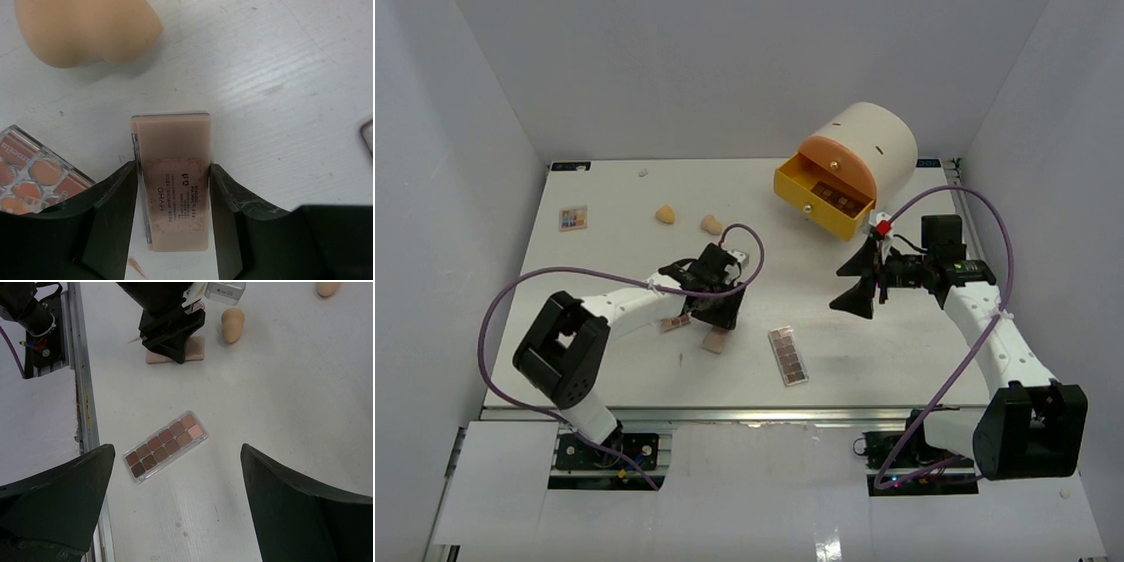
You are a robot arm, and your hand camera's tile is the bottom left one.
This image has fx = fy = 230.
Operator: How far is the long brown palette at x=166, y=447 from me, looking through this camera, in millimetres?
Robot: 353
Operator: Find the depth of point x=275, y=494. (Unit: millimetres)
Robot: 94
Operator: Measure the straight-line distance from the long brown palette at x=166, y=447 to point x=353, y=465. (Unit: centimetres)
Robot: 25.3
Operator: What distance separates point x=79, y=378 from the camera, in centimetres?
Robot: 45.3
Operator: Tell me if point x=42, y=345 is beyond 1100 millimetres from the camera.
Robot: No
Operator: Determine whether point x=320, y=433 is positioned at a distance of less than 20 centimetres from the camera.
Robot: No
